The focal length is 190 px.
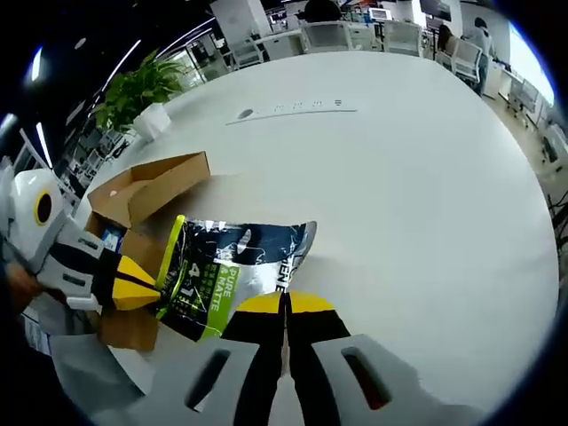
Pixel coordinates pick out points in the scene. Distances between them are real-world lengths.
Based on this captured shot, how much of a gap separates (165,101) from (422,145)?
736 mm

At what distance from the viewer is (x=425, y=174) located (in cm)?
18.9

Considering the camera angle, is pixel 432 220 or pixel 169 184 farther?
pixel 169 184

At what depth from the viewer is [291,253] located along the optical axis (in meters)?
0.141

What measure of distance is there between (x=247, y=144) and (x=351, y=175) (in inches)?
7.63

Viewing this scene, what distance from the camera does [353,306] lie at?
145 mm

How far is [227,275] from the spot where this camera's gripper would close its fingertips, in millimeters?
62

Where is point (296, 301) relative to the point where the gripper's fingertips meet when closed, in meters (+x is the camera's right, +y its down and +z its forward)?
(-0.005, -0.006, -0.035)

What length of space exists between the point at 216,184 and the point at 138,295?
209 millimetres

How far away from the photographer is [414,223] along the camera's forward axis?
16.5 cm

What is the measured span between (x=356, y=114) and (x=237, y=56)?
3291 mm

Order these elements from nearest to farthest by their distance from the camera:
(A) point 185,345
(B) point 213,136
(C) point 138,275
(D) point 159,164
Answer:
(C) point 138,275 → (A) point 185,345 → (D) point 159,164 → (B) point 213,136

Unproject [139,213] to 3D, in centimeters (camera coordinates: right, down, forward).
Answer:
(-15.9, 0.4, 16.1)

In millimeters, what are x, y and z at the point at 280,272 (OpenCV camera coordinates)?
(-3, 47, 136)

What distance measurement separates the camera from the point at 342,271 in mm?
166

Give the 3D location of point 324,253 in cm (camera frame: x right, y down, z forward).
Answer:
(3.9, 4.3, 18.0)

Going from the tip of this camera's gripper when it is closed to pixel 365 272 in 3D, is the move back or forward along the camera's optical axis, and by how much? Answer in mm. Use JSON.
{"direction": "forward", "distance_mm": 30}

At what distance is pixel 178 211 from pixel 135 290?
189 millimetres

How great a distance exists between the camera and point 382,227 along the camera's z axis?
0.574ft

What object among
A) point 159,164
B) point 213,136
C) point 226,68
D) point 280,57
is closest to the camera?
point 159,164

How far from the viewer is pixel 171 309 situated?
0.443ft

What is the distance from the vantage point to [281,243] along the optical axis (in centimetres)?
14.8

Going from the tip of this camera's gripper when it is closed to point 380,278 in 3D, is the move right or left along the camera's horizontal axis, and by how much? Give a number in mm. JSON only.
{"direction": "right", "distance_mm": 78}

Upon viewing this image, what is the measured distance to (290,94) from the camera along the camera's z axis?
1.284ft

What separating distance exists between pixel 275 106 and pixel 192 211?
28.7 centimetres

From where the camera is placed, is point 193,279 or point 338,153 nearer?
point 193,279

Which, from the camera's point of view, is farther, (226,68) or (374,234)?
(226,68)
